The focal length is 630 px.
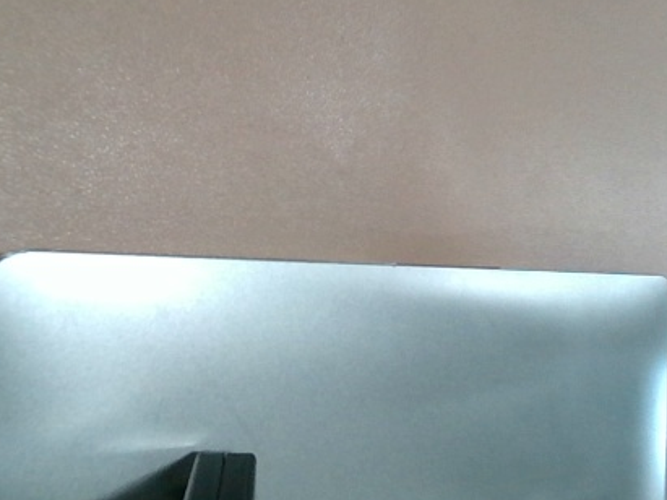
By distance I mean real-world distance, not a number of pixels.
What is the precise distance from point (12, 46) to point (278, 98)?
0.074 meters

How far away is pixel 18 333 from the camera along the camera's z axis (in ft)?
0.427

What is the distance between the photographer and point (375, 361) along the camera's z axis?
199mm

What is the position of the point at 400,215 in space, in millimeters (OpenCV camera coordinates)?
(21, -12, 213)

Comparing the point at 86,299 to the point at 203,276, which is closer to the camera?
the point at 86,299

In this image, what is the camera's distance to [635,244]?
316 millimetres

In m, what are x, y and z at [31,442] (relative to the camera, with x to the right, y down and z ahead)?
(-0.066, 0.042, 0.131)

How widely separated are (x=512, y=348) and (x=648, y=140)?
0.489 feet

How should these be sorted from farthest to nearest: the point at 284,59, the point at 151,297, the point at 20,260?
the point at 284,59 → the point at 151,297 → the point at 20,260

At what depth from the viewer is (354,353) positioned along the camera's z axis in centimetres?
19.3

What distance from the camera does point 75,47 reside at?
0.143 m

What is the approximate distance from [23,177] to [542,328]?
201 mm

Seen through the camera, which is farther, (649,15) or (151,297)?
(649,15)

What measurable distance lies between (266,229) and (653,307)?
223mm

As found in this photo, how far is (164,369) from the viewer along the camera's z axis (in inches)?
6.01

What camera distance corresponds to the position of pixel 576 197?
0.929 ft

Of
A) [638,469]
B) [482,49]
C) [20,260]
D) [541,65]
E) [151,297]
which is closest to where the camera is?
[20,260]

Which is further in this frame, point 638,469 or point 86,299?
point 638,469

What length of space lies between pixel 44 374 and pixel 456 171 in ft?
0.512

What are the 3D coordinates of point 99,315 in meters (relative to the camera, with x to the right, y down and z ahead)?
(-0.055, 0.015, 0.142)

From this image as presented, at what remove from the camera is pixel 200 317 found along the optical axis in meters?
0.159

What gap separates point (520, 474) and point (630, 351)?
94mm

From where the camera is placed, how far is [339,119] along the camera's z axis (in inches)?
7.74
